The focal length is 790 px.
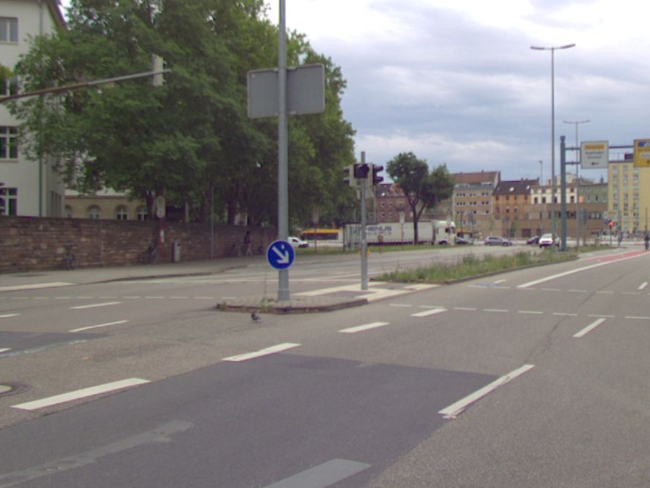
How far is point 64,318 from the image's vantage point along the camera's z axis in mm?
13393

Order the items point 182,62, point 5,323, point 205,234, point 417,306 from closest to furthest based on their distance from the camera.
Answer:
point 5,323, point 417,306, point 182,62, point 205,234

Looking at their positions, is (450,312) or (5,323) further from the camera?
(450,312)

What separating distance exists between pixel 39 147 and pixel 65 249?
8.33 m

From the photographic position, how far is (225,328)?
11729 millimetres

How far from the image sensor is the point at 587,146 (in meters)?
49.8

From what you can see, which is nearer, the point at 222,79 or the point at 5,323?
the point at 5,323

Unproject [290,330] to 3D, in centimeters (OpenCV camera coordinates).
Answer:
(-48, 121, 1156)

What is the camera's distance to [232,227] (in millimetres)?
56243

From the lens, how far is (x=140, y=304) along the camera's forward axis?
16.5m

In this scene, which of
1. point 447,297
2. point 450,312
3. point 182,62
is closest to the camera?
point 450,312

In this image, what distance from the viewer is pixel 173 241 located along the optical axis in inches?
1751

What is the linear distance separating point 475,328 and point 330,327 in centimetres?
222

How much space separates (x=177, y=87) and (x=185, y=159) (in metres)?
7.00

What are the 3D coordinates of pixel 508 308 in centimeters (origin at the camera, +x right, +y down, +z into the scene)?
(359, 123, 1537)

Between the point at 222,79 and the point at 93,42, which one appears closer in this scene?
the point at 93,42

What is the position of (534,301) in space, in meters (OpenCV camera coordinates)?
(4.51, 1.21, 16.91)

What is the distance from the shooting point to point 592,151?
163ft

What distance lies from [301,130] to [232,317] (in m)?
35.6

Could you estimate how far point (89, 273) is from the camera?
1248 inches

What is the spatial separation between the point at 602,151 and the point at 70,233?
32.3 m

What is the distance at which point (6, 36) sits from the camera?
47222 mm

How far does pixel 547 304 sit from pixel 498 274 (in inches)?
393
